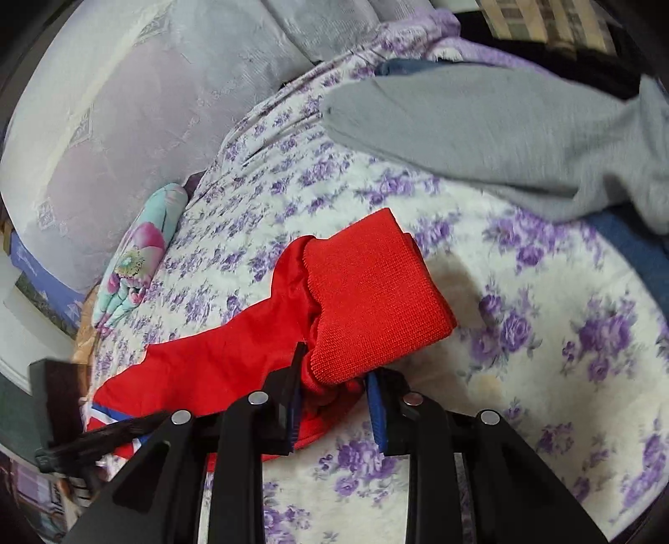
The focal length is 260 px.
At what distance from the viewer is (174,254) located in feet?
1.813

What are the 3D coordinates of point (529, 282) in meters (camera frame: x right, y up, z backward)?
(0.120, 0.002, -0.127)

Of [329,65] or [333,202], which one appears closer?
[333,202]

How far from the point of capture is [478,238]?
6.49 inches

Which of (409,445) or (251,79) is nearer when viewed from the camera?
(409,445)

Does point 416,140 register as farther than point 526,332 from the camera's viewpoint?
Yes

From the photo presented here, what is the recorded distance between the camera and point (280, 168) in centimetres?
47.6

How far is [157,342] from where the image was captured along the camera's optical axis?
0.369 metres

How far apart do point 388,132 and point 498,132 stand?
159 mm

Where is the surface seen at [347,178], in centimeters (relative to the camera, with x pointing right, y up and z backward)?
(1.5, 13.8, -31.2)

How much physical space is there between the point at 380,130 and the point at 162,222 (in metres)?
0.646

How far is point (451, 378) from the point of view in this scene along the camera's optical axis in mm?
129

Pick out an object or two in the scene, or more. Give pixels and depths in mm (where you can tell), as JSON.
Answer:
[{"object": "floral pillow", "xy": [138, 255], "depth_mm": 508}, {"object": "red pants", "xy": [234, 360]}, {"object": "ribbed cuff", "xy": [376, 301]}, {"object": "bed", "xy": [544, 343], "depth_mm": 104}]

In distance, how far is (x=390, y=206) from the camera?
238 mm

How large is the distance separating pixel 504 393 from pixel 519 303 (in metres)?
0.055

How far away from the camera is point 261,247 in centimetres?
32.4

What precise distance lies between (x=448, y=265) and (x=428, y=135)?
0.167 metres

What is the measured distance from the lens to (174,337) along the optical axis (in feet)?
1.108
